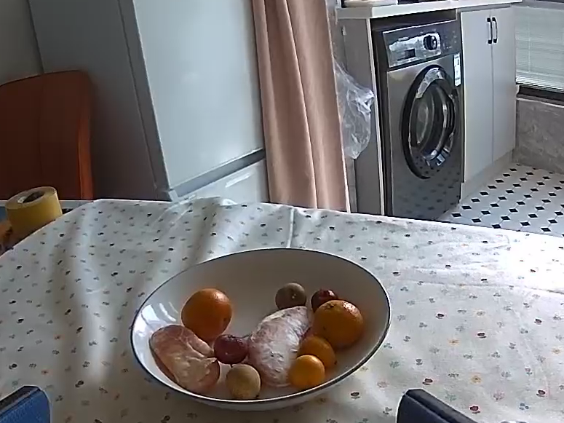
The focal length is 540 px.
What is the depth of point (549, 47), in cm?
229.1
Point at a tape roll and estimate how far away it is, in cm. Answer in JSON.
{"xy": [32, 210], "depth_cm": 73.5}
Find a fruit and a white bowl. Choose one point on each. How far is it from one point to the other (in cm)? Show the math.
Fruit: pixel (206, 314), depth ≈ 44.6 cm
White bowl: pixel (250, 278), depth ≈ 50.6 cm
Gap across the image ≈ 4.9 cm
Depth gap = 50.6 - 44.6 = 6.0 cm
Distance = √(gap across the image² + depth gap²) = √(4.9² + 6.0²) = 7.7 cm
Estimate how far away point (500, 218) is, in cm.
206.3
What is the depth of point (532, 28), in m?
2.307
